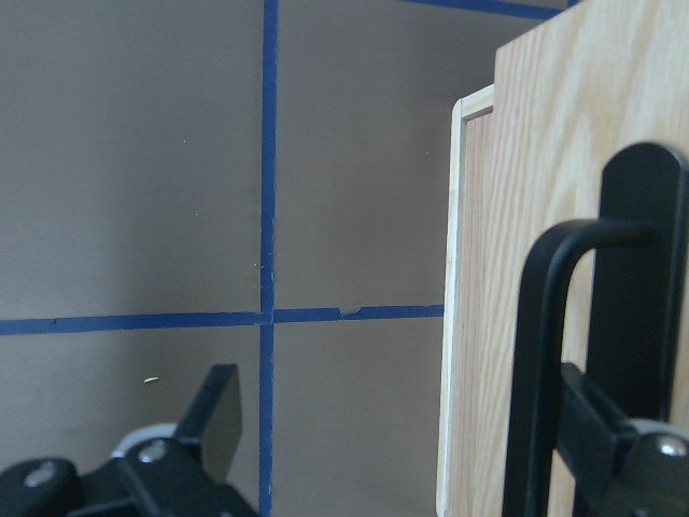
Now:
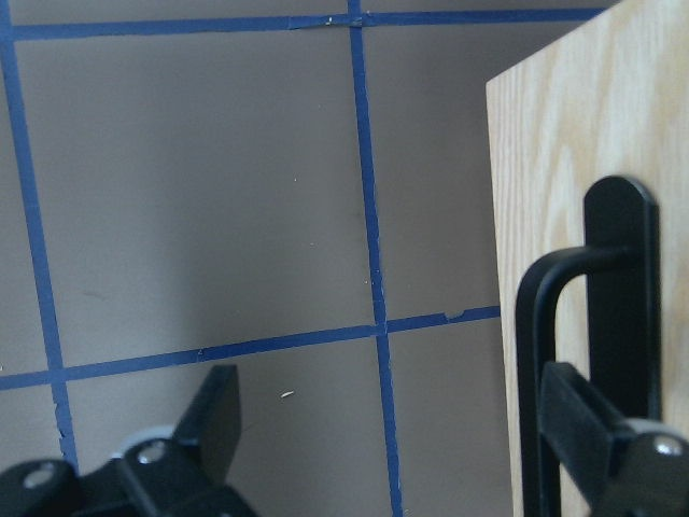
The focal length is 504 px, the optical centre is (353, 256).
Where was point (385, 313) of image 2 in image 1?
[273, 302]
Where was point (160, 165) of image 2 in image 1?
[26, 103]
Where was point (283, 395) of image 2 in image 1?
[146, 380]
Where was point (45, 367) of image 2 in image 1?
out of view
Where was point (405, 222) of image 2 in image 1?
[305, 204]
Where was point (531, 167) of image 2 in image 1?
moved
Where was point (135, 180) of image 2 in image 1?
out of view
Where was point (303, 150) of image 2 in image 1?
[197, 109]
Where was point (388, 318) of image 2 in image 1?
[275, 307]
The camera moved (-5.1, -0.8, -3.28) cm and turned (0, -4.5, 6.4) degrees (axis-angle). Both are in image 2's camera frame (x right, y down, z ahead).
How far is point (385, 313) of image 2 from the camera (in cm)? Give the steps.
In image 1: (273, 302)
Lens distortion: small
With the camera's turn undone = (273, 302) rotated by (0, 4.5, -6.4) degrees = (319, 308)
Disparity in x = 319 − 385 = -66 px
Pixels from centre = 319 − 353 = -34 px
Depth = (focal length × move right − pixels from centre × move ahead) ÷ disparity = (504 × (-5.1) − (-34) × (-3.28)) ÷ (-66) = (-2570.4 − 111.52) ÷ (-66) = -2681.92 ÷ (-66) = 40.6 cm
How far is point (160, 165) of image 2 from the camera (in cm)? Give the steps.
In image 1: (26, 103)
Lens distortion: small
With the camera's turn undone = (26, 103) rotated by (0, 4.5, -6.4) degrees = (66, 144)
Disparity in x = 66 − 160 = -94 px
Pixels from centre = 66 − 353 = -287 px
Depth = (focal length × move right − pixels from centre × move ahead) ÷ disparity = (504 × (-5.1) − (-287) × (-3.28)) ÷ (-94) = (-2570.4 − 941.36) ÷ (-94) = -3511.76 ÷ (-94) = 37.4 cm
